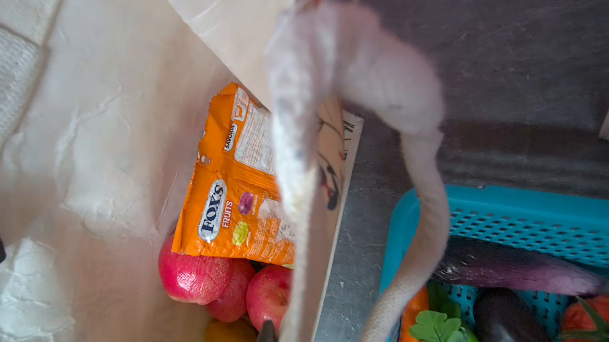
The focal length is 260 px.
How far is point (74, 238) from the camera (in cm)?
16.3
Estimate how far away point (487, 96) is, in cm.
30.1
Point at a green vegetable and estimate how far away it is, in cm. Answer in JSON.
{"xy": [440, 302], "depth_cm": 27.2}
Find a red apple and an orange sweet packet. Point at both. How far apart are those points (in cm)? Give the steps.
Red apple: pixel (196, 277), depth ≈ 20.4 cm
Orange sweet packet: pixel (232, 219), depth ≈ 19.9 cm
Difference in the image plane ≈ 5.2 cm
Depth difference = 20.4 - 19.9 = 0.5 cm
Total distance = sqrt(difference in the image plane^2 + depth difference^2) = sqrt(5.2^2 + 0.5^2) = 5.2 cm
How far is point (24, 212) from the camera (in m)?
0.135
